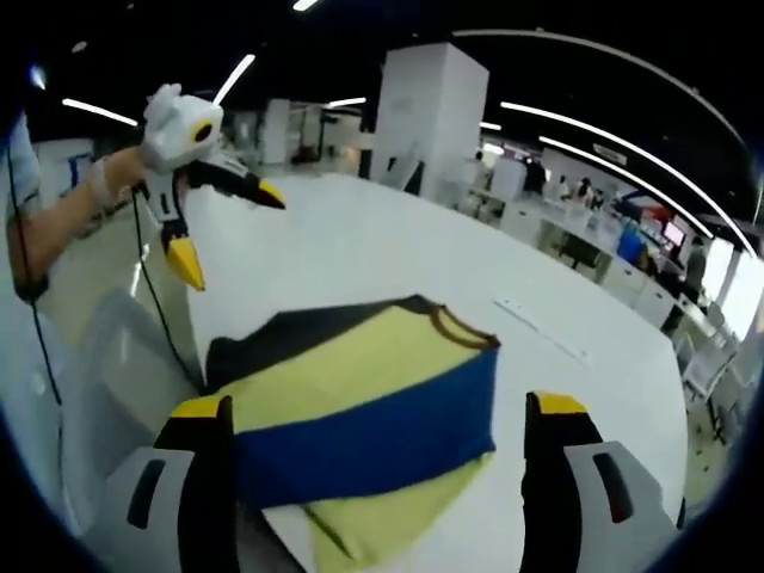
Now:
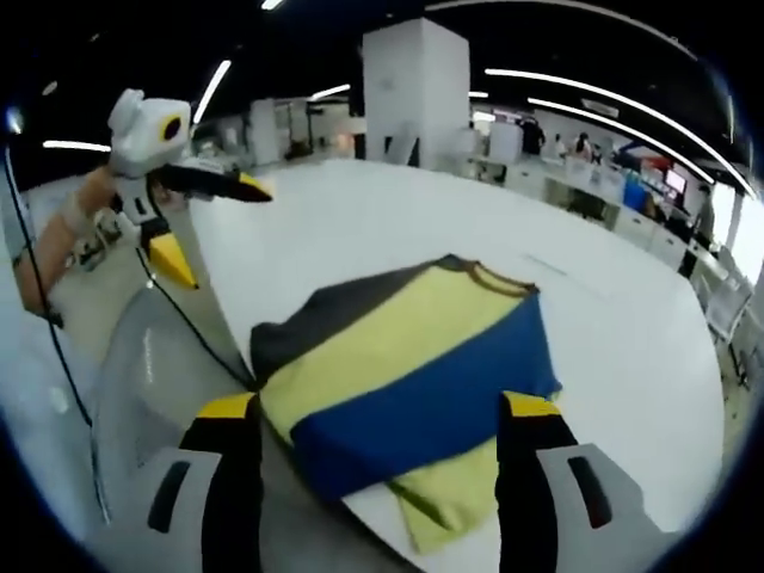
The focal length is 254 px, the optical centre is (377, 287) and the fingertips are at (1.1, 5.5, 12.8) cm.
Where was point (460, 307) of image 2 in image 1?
[412, 351]
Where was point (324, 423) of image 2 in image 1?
[255, 443]
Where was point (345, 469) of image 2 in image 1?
[271, 487]
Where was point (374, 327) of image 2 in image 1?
[323, 359]
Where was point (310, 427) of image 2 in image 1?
[243, 444]
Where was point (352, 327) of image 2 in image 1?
[303, 355]
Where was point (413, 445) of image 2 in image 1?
[333, 478]
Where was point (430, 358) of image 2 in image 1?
[370, 398]
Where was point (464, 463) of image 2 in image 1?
[376, 503]
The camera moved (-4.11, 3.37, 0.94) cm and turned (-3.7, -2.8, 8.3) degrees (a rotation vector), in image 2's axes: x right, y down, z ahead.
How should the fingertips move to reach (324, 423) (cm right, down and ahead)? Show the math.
Match in image 1: (255, 443)
Lens distortion: too large to triangulate
Estimated depth: about 21.2 cm
Right of the camera: about -5.1 cm
Down from the camera: about 12.9 cm
Offset = (right, down, depth) - fingertips = (-5.1, 12.9, 21.2) - (1.1, 5.5, 12.8) = (-6.2, 7.4, 8.4) cm
Between the fingers? no
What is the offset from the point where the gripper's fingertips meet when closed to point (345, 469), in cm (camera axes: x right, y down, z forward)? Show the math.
Match in image 1: (271, 487)
Lens distortion: too large to triangulate
Estimated depth: about 18.1 cm
Right of the camera: about -2.8 cm
Down from the camera: about 16.2 cm
Offset = (right, down, depth) - fingertips = (-2.8, 16.2, 18.1) - (1.1, 5.5, 12.8) = (-3.9, 10.7, 5.3) cm
Between the fingers? no
